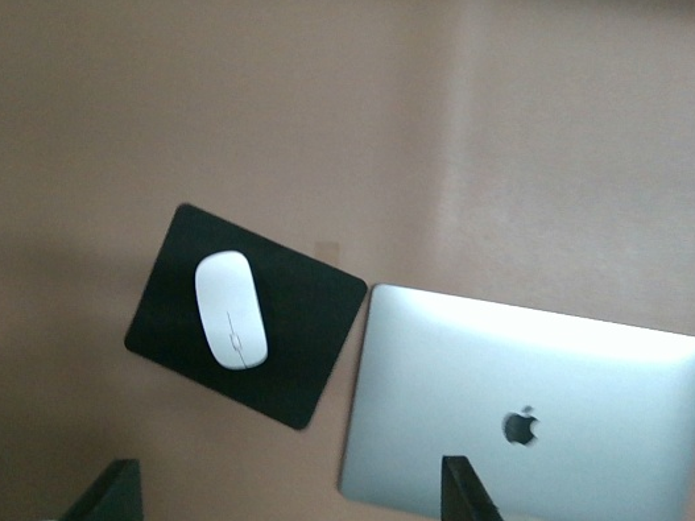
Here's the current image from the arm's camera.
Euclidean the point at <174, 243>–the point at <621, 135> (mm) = 431
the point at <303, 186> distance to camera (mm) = 495
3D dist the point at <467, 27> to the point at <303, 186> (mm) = 210
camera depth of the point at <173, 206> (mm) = 507
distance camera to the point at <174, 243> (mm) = 507
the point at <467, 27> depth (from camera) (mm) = 478
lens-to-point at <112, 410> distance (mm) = 517
